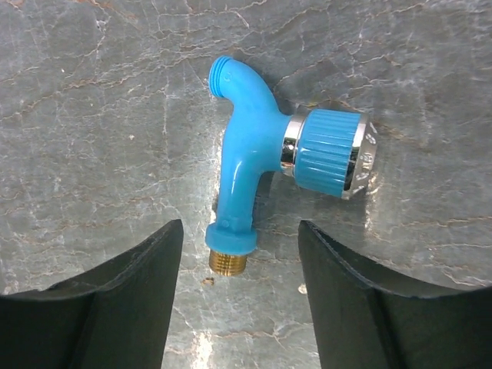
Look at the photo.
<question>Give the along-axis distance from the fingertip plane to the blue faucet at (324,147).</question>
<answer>0.9 centimeters</answer>
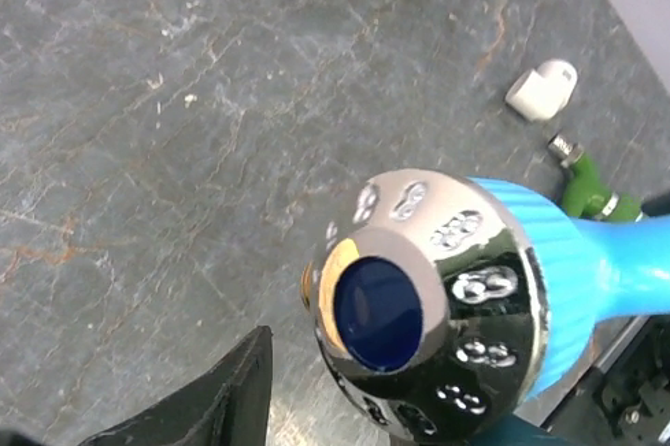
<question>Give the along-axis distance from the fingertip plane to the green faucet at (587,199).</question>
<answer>26.9 centimeters</answer>
